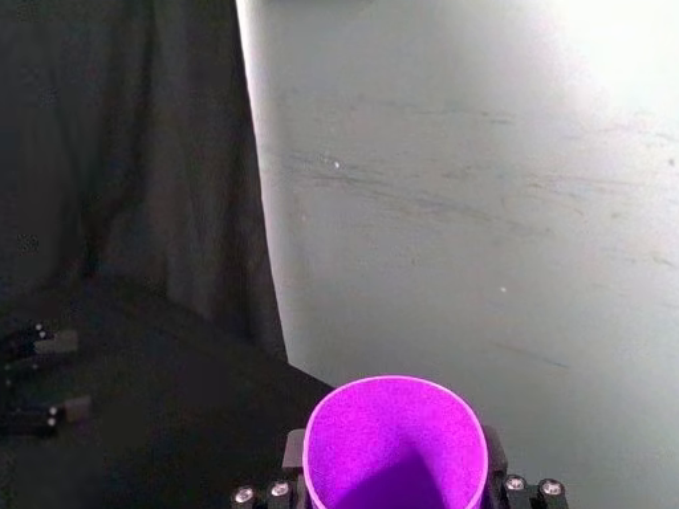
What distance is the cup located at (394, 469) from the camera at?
6.6 in.
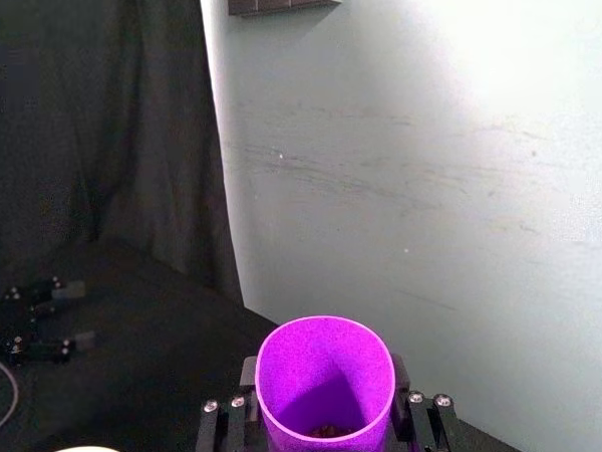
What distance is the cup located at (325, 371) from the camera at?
6.5 in.
